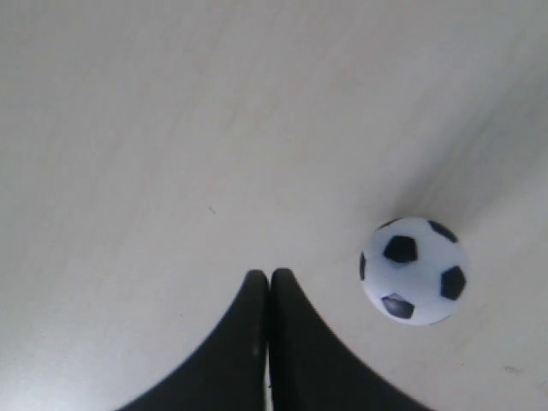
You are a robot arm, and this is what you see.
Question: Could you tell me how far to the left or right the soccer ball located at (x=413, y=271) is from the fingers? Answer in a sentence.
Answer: Taken left-right from the claw, the soccer ball located at (x=413, y=271) is located 4.3 centimeters right.

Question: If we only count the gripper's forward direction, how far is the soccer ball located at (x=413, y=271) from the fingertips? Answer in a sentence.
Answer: The gripper's remaining advance to be level with the soccer ball located at (x=413, y=271) is 0.9 centimeters.

